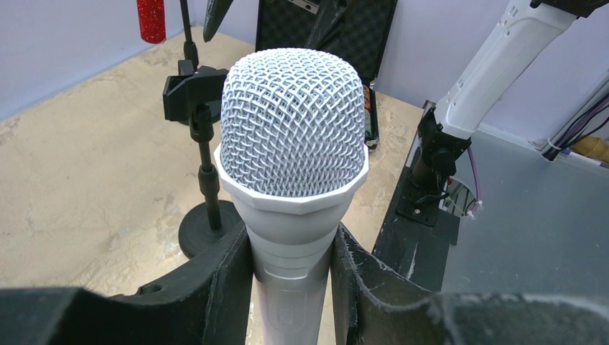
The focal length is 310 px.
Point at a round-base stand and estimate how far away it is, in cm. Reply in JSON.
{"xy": [197, 237], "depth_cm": 45.3}
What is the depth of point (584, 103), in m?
0.631
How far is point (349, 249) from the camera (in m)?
0.102
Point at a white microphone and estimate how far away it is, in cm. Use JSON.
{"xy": [290, 154], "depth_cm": 8.2}
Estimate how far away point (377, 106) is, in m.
0.767
